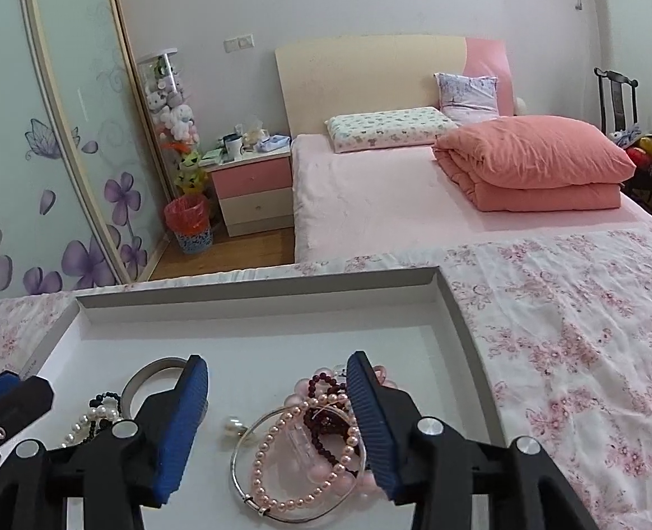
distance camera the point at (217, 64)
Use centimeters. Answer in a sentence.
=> The depth of the point at (217, 64) is 176.1 cm.
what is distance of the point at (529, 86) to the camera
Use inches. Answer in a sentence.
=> The point at (529, 86) has a depth from the camera of 74.8 in.
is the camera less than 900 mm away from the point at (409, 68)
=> No
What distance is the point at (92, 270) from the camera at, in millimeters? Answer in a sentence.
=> The distance between the lens and the point at (92, 270) is 1274 mm.
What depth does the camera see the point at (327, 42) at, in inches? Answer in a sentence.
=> The distance between the lens and the point at (327, 42) is 67.0 in.
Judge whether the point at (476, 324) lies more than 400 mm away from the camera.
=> No
